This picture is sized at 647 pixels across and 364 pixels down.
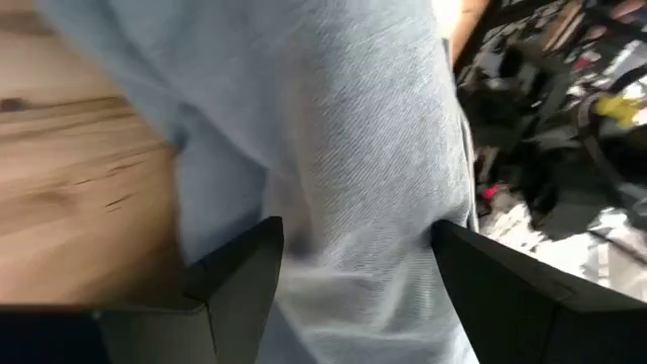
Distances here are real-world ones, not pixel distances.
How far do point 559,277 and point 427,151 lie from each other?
0.048 metres

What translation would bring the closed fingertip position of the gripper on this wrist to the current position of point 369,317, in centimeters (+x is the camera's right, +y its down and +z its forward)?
(0.7, 3.0, 0.9)

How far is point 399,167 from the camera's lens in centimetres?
10.0

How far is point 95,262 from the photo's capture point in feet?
0.631

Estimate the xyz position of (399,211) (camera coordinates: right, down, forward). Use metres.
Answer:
(0.025, 0.009, 0.104)

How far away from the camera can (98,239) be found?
184mm

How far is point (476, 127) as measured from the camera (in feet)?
0.851

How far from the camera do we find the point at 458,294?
0.090 m

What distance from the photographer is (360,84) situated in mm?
93

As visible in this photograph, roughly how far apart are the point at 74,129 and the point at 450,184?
15.1 cm

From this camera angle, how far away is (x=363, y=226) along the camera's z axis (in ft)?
0.341

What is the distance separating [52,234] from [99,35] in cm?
10.3

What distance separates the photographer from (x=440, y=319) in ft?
0.385

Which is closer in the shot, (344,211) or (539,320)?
(539,320)

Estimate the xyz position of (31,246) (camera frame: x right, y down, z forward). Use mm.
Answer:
(-137, 30, 155)

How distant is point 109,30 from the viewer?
11.5 centimetres

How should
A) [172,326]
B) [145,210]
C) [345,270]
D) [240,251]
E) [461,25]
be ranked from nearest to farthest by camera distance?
[172,326]
[240,251]
[345,270]
[145,210]
[461,25]

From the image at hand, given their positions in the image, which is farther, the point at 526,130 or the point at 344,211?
the point at 526,130

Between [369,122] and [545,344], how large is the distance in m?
0.065

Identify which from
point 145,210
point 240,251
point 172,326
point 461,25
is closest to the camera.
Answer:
point 172,326

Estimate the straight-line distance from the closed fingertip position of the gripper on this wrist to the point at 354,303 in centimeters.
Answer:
2.6

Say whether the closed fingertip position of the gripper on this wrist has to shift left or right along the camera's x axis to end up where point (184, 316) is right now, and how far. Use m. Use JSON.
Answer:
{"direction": "left", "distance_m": 0.033}

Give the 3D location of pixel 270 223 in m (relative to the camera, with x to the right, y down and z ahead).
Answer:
(-0.016, 0.012, 0.100)

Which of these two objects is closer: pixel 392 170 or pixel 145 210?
pixel 392 170

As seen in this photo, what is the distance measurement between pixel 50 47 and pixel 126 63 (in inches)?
0.92

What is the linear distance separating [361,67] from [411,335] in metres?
0.095

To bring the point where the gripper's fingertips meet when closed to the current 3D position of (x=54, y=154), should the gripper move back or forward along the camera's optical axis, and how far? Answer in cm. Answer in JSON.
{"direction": "forward", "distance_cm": 2.9}
